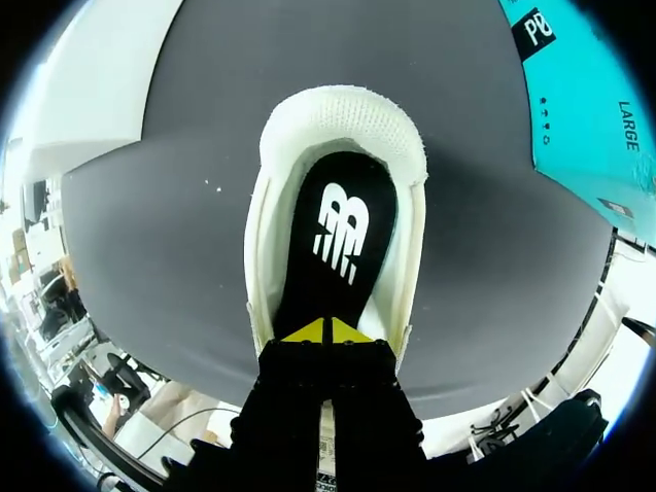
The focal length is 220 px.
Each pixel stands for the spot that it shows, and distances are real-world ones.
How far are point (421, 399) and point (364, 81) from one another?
38.0 centimetres

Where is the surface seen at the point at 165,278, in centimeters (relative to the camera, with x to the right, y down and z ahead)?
(-18.7, 3.8, 19.9)

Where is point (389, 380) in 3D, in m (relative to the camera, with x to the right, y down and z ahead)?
(0.023, 0.050, 0.068)

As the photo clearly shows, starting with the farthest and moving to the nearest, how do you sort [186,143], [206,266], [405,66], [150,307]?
[150,307] > [206,266] > [186,143] > [405,66]

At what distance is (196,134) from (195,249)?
10.8 centimetres

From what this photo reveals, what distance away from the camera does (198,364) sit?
0.24 m

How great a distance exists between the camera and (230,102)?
0.459ft

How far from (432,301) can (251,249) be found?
0.17 meters

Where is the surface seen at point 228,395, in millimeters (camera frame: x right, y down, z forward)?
(-162, 244, 265)

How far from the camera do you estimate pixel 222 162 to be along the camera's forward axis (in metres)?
0.16

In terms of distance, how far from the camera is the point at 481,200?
0.493 ft

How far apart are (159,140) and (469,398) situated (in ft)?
1.82

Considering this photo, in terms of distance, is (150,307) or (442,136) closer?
(442,136)

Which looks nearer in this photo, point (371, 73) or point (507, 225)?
point (371, 73)

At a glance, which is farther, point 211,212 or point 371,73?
point 211,212

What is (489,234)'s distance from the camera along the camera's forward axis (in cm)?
15.8

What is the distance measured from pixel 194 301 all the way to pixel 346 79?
0.847 ft

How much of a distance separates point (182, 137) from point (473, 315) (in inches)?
13.31

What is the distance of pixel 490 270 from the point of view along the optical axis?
16.9 centimetres

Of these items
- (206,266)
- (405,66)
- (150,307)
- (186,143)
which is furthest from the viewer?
(150,307)

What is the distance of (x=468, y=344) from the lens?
19.8 cm

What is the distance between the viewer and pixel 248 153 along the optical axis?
0.504 ft

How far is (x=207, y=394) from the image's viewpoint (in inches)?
10.91
